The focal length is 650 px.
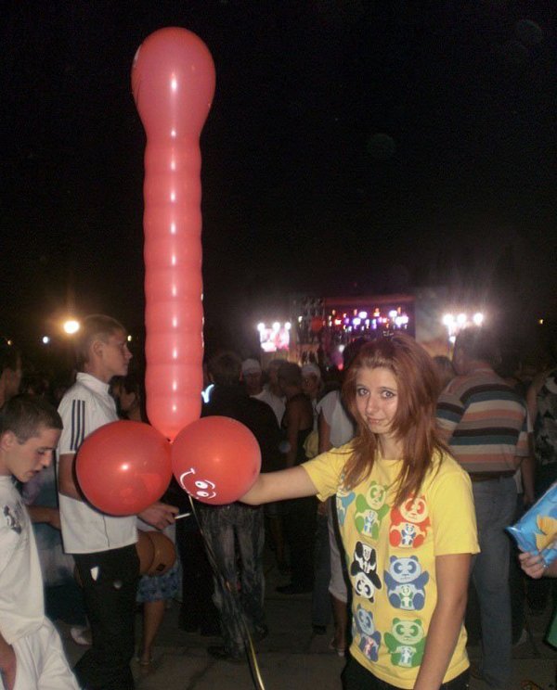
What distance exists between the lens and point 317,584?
4.68 meters

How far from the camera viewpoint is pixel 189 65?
7.88 ft

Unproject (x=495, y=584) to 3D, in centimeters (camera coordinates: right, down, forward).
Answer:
(131, 145, 392)

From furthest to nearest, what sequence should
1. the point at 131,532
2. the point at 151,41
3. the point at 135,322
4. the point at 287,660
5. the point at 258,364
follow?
the point at 135,322, the point at 258,364, the point at 287,660, the point at 131,532, the point at 151,41

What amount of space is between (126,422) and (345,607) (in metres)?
2.76

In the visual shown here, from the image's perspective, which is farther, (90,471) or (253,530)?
(253,530)

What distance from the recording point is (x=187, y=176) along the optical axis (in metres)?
2.46

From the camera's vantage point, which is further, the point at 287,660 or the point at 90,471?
the point at 287,660

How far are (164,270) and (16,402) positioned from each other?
31.9 inches

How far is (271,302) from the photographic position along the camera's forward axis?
29938 mm

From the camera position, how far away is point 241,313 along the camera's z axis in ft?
101

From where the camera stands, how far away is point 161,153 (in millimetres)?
2447

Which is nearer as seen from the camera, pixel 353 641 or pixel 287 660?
pixel 353 641

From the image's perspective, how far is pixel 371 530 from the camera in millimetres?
2066

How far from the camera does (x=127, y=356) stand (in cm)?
361

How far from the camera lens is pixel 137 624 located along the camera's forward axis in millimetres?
5246

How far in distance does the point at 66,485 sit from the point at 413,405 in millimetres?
2054

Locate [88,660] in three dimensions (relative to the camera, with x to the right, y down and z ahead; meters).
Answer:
(-0.98, 1.63, 3.36)

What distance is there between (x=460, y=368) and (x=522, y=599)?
1789 mm

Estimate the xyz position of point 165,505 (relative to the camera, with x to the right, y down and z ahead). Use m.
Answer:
(-0.64, 0.91, 3.67)

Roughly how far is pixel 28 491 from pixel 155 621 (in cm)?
134

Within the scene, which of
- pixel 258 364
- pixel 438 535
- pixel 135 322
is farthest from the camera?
pixel 135 322

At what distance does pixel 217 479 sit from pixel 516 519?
10.0 feet
